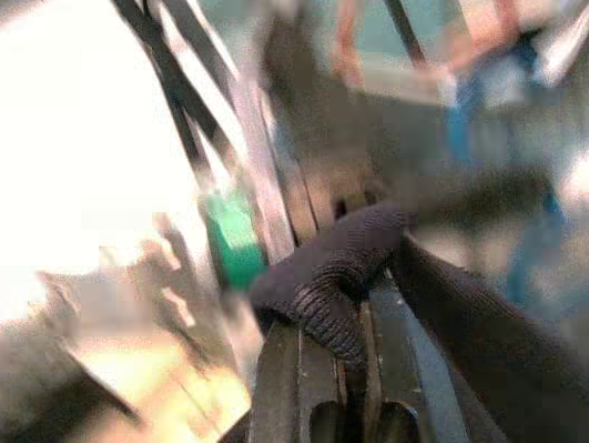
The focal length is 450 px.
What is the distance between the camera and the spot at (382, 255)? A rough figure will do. around 9 cm
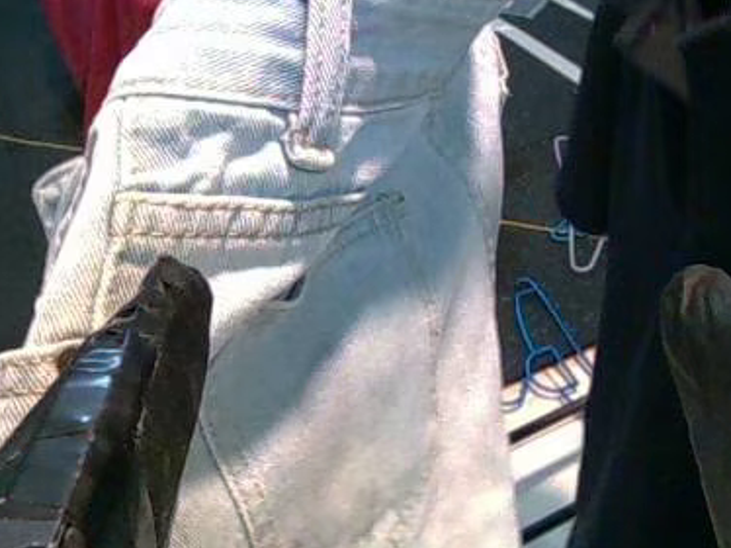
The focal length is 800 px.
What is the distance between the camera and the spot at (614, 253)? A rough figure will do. around 50 cm
